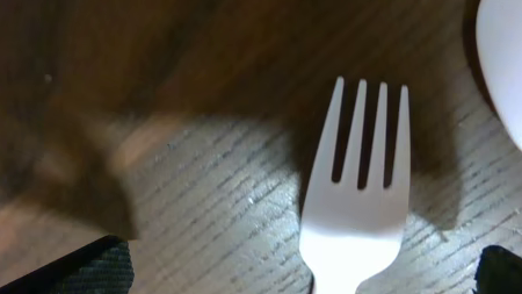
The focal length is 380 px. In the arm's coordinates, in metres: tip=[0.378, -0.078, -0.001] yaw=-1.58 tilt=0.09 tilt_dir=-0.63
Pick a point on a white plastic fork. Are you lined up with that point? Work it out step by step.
White plastic fork: at (354, 217)
Spot straight below the gripper: (298, 249)
Offset right in the image ≈ 0.015 m
Offset up in the image ≈ 0.010 m
Image right, in the arm's axes = (cos(yaw), sin(yaw)) = (cos(-1.58), sin(-1.58)) = (-0.009, -1.000)
Image up, in the arm's axes = (-sin(yaw), cos(yaw)) = (1.000, -0.009)
Move = offset right * image right + offset up * image up = 0.015 * (-0.009, -1.000) + 0.010 * (1.000, -0.009) = (0.010, -0.015) m
Target = tip + move = (0.378, -0.078) + (0.010, -0.015) = (0.388, -0.093) m
Length of the move = sqrt(0.010^2 + (-0.015)^2) = 0.018 m
Lined up (within 0.02 m)? 0.018 < 0.02, so yes
